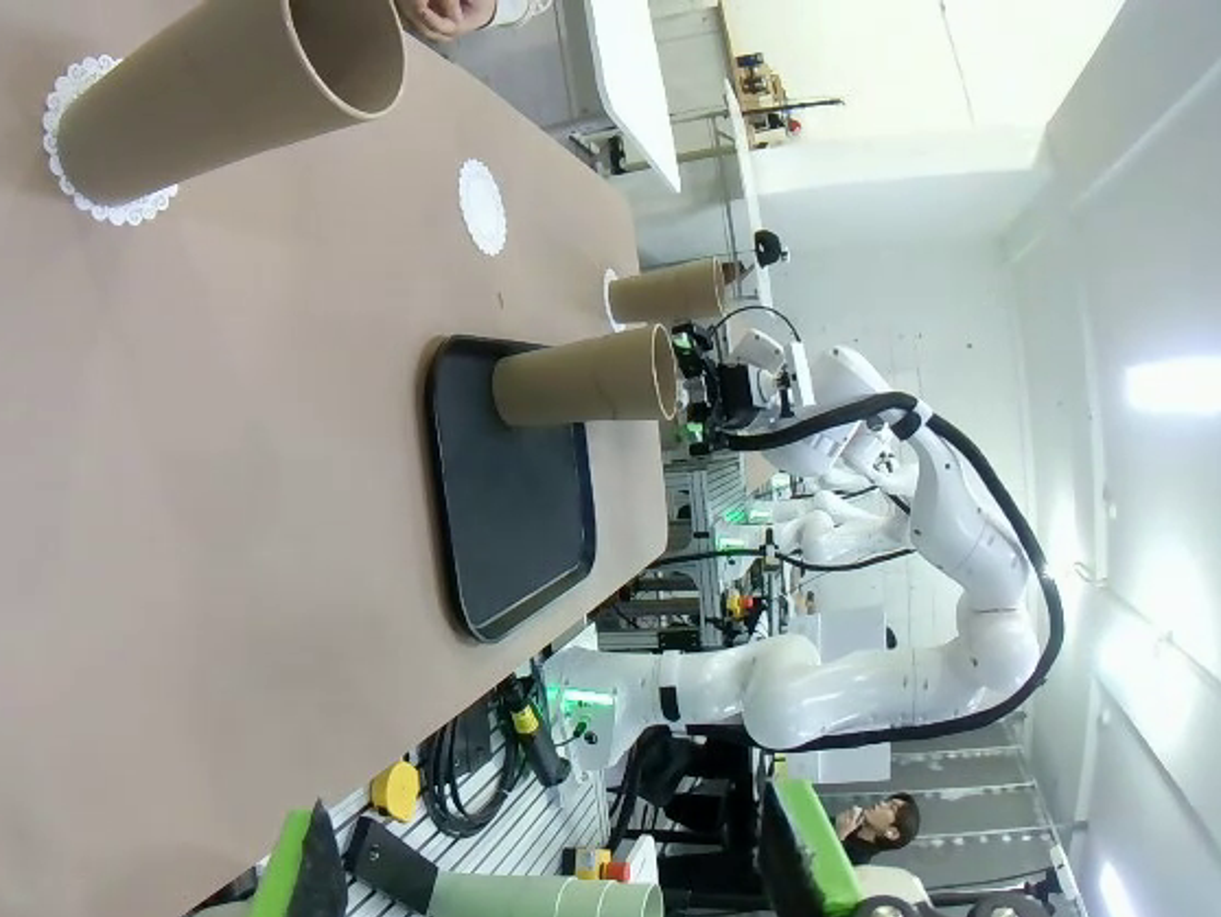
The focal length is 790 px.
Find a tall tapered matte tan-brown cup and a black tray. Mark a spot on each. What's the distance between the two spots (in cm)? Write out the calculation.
Tall tapered matte tan-brown cup: pixel (611, 377), depth ≈ 67.2 cm
Black tray: pixel (513, 491), depth ≈ 75.6 cm
Offset in the image plane ≈ 12.9 cm
Depth offset = 75.6 - 67.2 = 8.4 cm
Distance = √(offset in the image plane² + depth offset²) = √(12.9² + 8.4²) = 15.4 cm
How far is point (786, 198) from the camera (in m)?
4.03
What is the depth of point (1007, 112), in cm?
394.2
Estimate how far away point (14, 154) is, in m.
0.27
